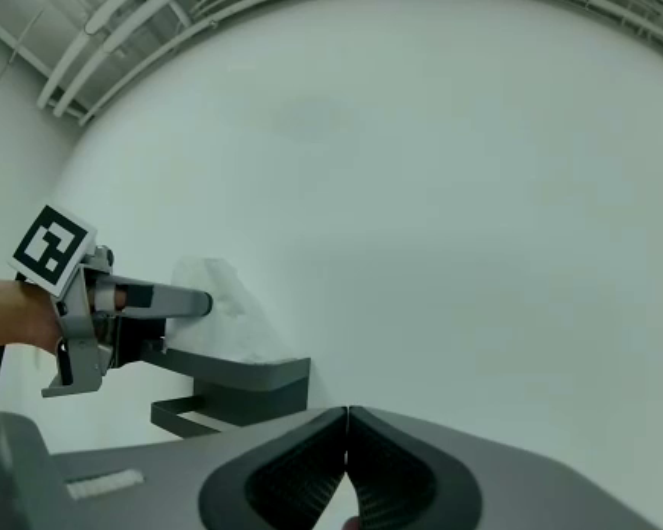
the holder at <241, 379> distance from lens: 18 centimetres.
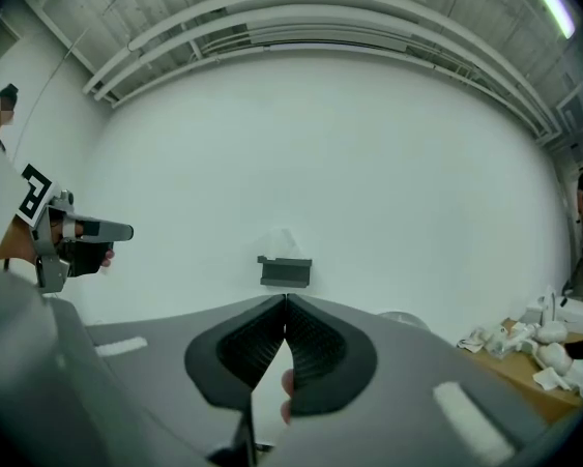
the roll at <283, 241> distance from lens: 60 centimetres.
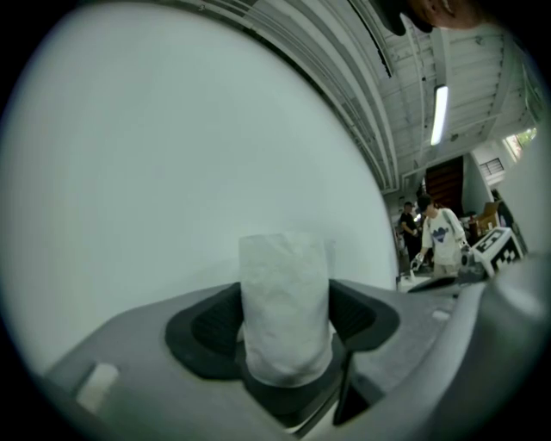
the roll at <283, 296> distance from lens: 9 centimetres.
